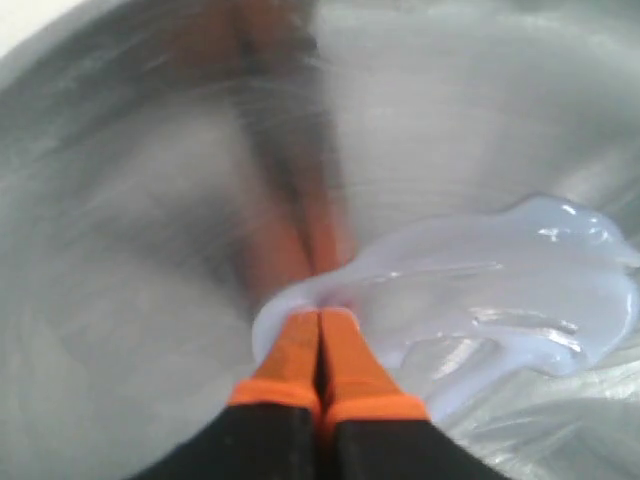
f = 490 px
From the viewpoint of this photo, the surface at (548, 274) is 0.122 m away.
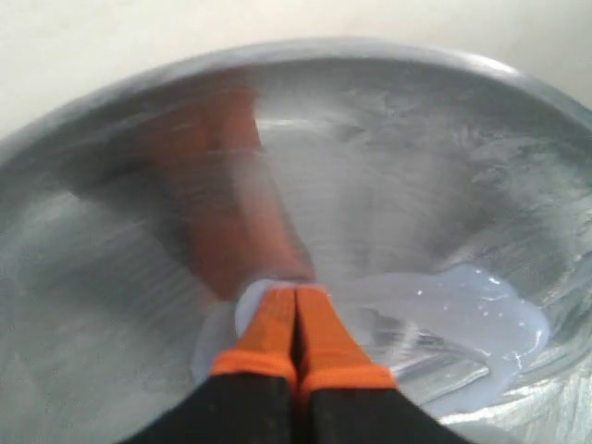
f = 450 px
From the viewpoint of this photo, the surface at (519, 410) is 0.156 m away.
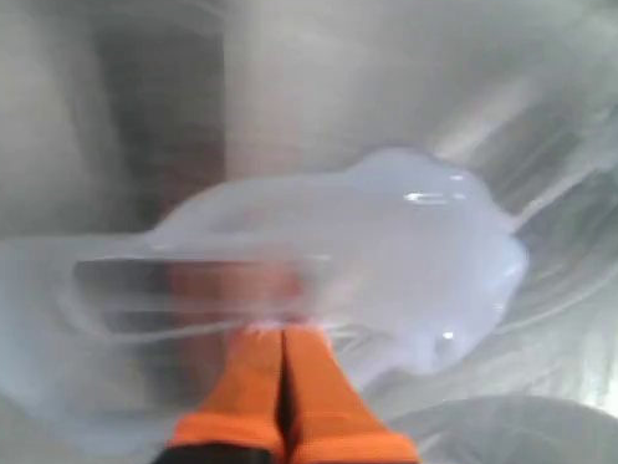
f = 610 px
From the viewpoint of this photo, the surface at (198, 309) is 0.117 m away.
